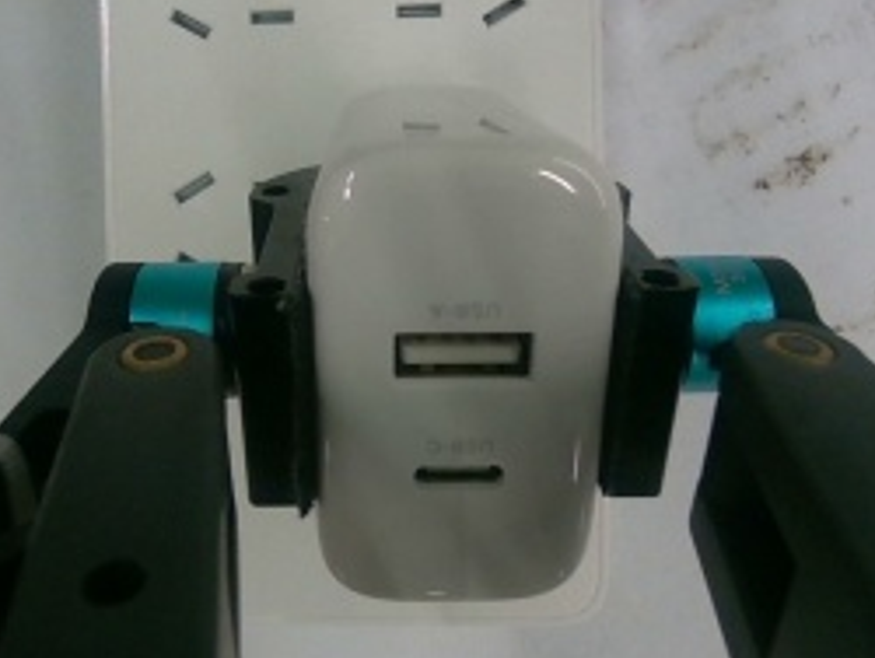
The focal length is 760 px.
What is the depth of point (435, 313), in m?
0.083
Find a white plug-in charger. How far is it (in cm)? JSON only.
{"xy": [467, 208], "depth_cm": 8.0}
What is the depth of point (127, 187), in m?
0.133
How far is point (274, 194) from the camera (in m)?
0.114
